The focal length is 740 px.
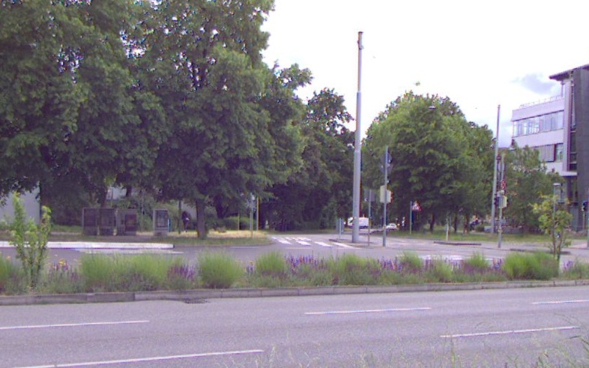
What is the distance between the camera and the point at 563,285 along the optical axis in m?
19.7

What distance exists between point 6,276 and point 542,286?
42.5 ft

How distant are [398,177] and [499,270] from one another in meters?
46.6

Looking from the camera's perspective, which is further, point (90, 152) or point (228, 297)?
point (90, 152)

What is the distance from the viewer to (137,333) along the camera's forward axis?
9.44m

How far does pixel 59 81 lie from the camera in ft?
99.2

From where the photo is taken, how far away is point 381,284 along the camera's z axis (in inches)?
719

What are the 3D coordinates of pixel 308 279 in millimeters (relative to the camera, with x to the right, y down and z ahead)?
(294, 2137, 17144)

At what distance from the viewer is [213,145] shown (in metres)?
33.2

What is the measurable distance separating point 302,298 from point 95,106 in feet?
75.6

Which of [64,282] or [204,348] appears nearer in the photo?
[204,348]

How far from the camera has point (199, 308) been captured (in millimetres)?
12381

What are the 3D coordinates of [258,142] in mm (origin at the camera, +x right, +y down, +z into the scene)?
(-1817, -1894, 36061)

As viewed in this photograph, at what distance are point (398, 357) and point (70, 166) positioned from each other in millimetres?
27083

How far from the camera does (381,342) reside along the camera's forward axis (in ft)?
30.8

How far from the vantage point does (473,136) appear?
224ft

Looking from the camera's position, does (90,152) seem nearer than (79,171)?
Yes

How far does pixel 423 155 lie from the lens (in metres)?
64.4

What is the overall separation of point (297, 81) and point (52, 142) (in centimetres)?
1219

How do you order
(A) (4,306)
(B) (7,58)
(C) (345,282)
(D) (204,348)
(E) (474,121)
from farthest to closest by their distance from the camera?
(E) (474,121) > (B) (7,58) > (C) (345,282) > (A) (4,306) > (D) (204,348)

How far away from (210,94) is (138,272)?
59.4 feet

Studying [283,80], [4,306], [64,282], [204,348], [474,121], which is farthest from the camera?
[474,121]

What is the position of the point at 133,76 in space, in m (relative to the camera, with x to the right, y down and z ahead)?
(-7.31, -4.65, 32.96)
